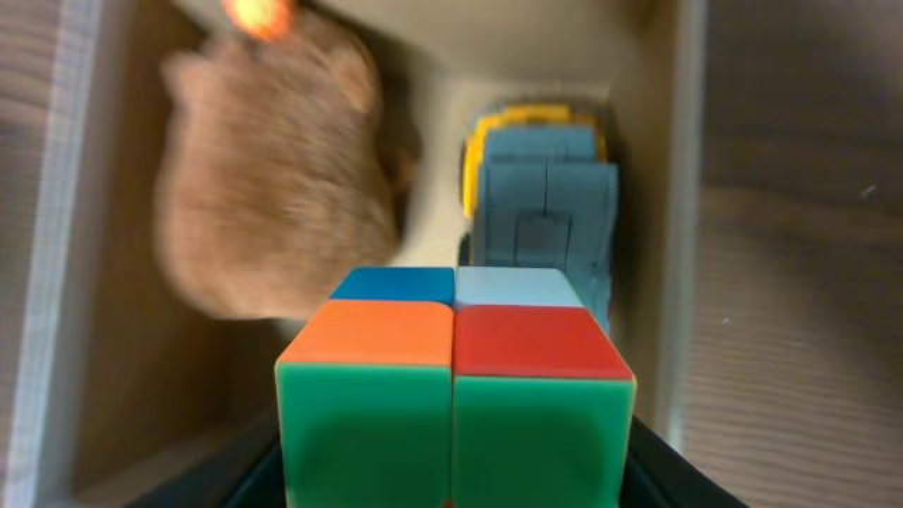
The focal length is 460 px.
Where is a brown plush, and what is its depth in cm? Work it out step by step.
Location: (277, 218)
Edges: (276, 316), (281, 36)
Span in the image = sqrt((281 - 276)**2 + (316 - 36)**2) = 280 px
True span ~ 9.2 cm
Distance from the camera = focal length * true span / span in the image = 460 * 9.2 / 280 = 15.1 cm
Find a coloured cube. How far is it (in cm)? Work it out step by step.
Location: (543, 376)
Edges: (455, 407), (631, 407)
Span in the image = 631 - 455 = 176 px
True span ~ 2.4 cm
Distance from the camera = focal length * true span / span in the image = 460 * 2.4 / 176 = 6.3 cm
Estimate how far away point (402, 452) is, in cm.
6.5
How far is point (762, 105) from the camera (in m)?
0.215
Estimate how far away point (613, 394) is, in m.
0.061
